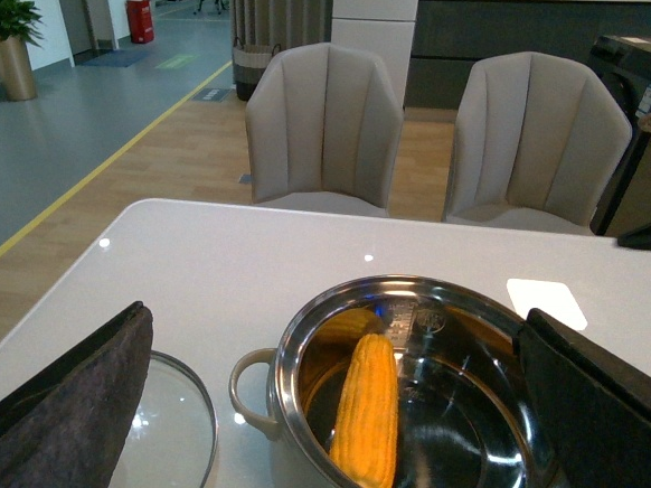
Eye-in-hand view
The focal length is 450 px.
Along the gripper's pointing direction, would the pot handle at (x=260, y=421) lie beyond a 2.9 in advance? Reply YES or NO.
YES.

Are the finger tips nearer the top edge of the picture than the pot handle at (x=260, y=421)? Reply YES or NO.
YES.

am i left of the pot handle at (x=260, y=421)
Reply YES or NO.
NO.

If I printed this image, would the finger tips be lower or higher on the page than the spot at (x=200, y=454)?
Higher.

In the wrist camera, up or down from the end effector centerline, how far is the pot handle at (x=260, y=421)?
Down by 8.9 in.

